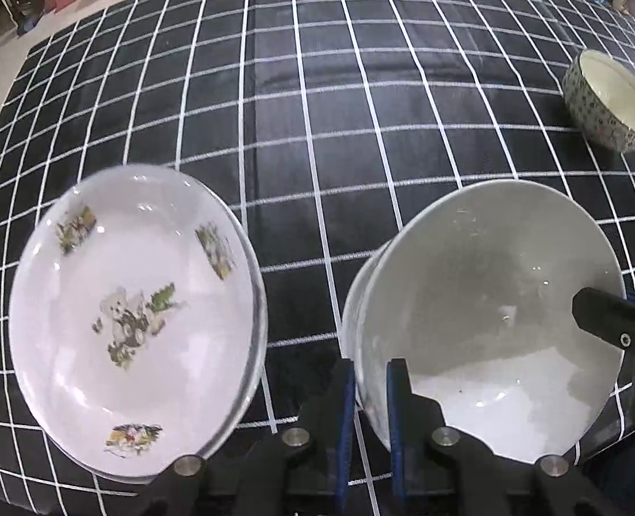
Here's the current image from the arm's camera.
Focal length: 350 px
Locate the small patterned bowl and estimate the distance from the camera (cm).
<611, 99>, 24.7 centimetres
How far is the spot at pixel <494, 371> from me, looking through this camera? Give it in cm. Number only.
15.3
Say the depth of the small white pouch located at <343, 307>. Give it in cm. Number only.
Small white pouch not found
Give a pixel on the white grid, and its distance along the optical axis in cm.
<364, 91>, 27.3 centimetres
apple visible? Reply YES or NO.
NO
